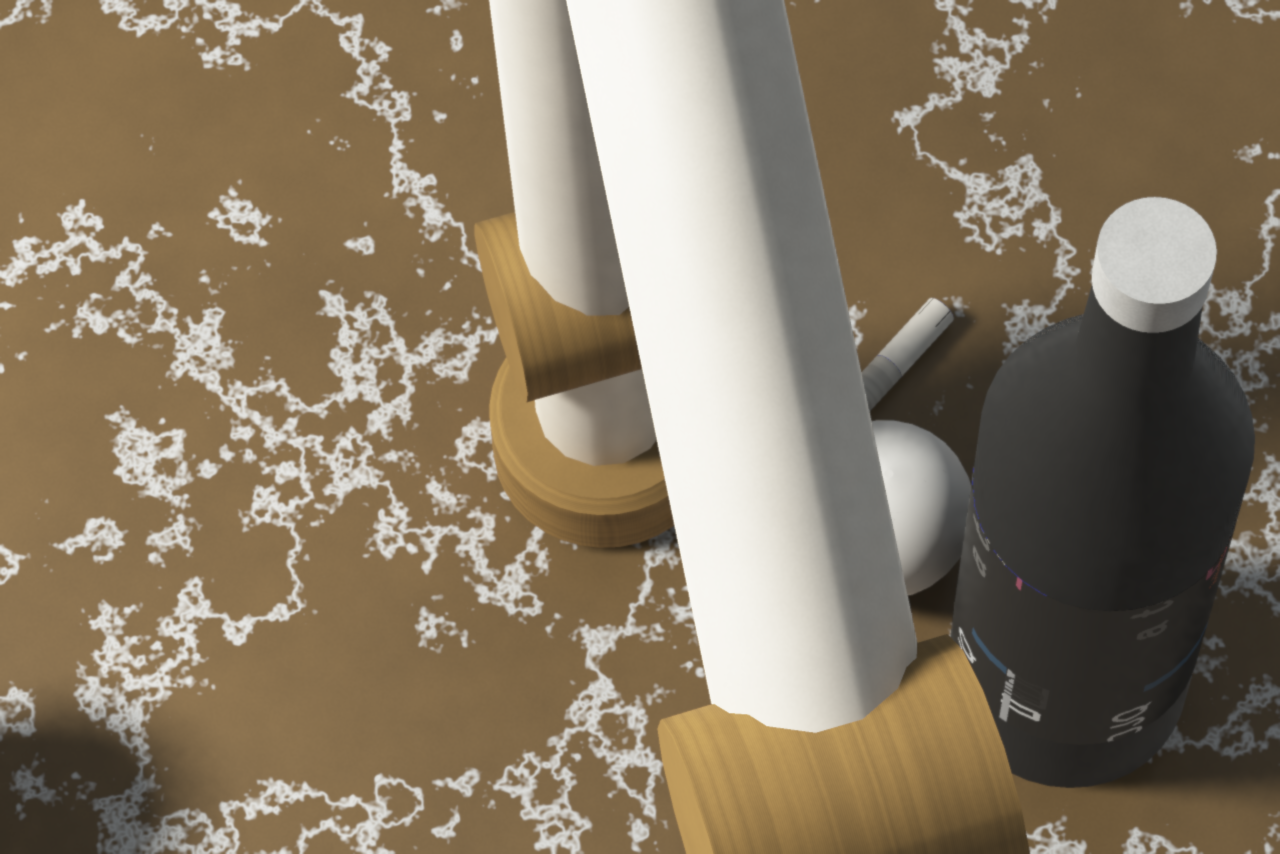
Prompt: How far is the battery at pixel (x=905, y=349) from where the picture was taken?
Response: 1.40 meters

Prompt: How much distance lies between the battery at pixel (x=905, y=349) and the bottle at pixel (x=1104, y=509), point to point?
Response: 0.24 meters

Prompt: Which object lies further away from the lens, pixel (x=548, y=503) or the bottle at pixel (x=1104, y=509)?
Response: pixel (x=548, y=503)

